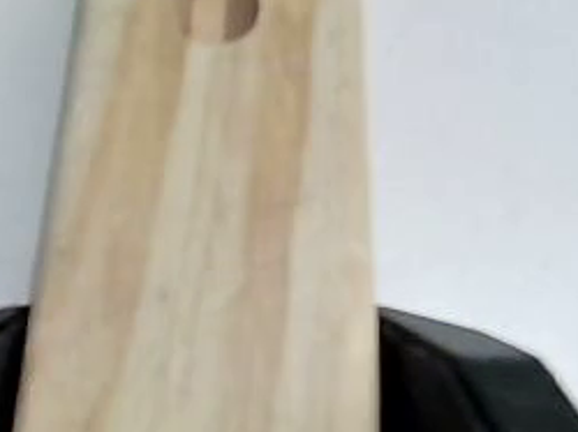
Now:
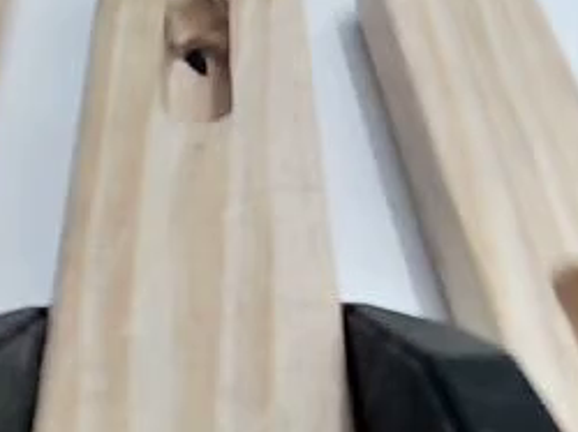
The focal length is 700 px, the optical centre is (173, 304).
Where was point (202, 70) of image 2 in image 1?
moved
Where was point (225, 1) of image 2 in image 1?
moved
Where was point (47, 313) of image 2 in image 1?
on the gripper
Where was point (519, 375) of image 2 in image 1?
on the gripper
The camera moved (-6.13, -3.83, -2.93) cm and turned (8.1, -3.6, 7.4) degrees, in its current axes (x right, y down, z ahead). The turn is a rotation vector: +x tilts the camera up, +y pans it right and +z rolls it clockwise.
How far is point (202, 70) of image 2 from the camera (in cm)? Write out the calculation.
In image 1: it moved, so can't triangulate
Depth by eye: about 12.8 cm
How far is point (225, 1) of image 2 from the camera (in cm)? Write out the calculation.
In image 1: it moved, so can't triangulate
Depth by eye: about 12.6 cm
